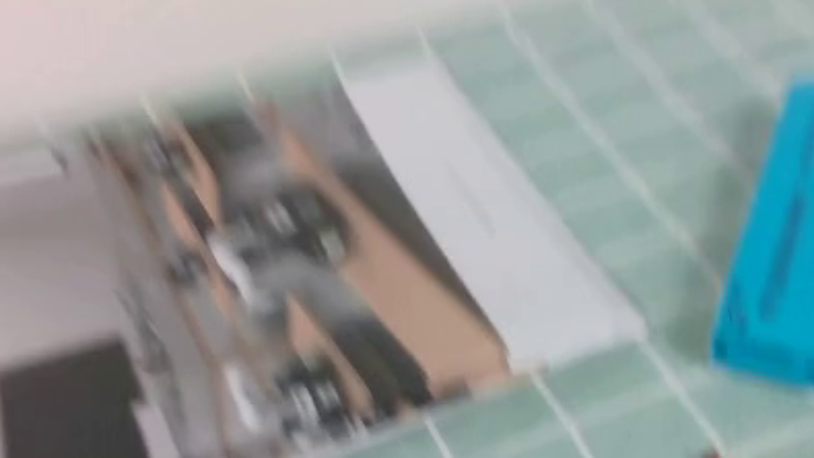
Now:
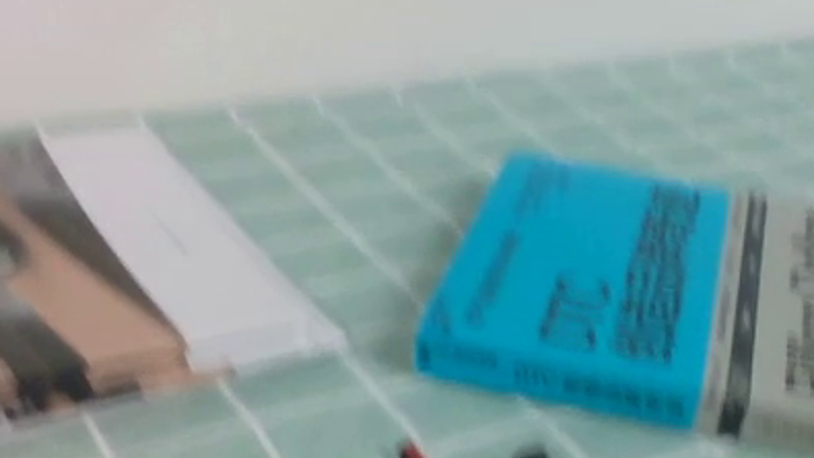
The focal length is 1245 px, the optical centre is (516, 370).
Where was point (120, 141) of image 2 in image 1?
[414, 82]
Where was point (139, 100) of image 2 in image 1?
[421, 16]
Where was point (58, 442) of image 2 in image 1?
[408, 448]
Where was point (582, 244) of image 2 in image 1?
out of view
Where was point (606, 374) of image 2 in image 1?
out of view
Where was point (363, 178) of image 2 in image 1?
[643, 107]
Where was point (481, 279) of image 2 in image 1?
[773, 259]
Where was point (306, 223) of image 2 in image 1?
[593, 173]
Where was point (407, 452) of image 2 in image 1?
out of view
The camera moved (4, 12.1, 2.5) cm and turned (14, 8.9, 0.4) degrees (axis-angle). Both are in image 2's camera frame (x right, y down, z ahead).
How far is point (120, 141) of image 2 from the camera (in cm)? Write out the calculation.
Match in image 1: (414, 82)
Lens distortion: small
Without the rotation = (414, 82) rotated by (-14, -8.9, -0.4) degrees = (219, 390)
Parallax in y = 390 − 141 = 249 px
Pixels from centre = 390 − 370 = 20 px
Depth = (focal length × move down − pixels from centre × move ahead) / parallax = (1245 × 12.1 − 20 × 2.5) / 249 = (15064.5 − 50) / 249 = 15014.5 / 249 = 60.3 cm
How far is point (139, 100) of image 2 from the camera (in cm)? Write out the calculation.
Match in image 1: (421, 16)
Lens distortion: small
Without the rotation = (421, 16) rotated by (-14, -8.9, -0.4) degrees = (228, 327)
Parallax in y = 327 − 100 = 227 px
Pixels from centre = 327 − 370 = -43 px
Depth = (focal length × move down − pixels from centre × move ahead) / parallax = (1245 × 12.1 − (-43) × 2.5) / 227 = (15064.5 − (-107.5)) / 227 = 15172 / 227 = 66.8 cm
